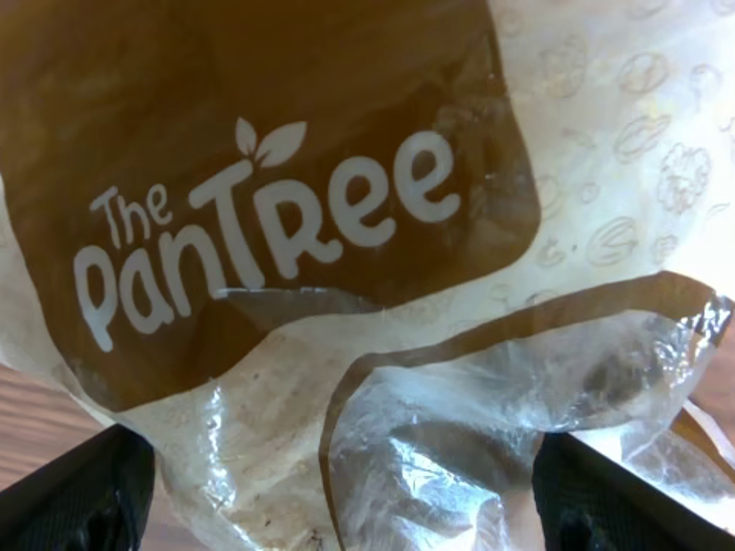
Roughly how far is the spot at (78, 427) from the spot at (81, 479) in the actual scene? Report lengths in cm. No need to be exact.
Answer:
7 cm
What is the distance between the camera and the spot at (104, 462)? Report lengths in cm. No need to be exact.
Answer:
8 cm
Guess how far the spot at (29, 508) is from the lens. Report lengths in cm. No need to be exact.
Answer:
6 cm
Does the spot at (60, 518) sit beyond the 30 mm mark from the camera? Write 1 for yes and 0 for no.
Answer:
1
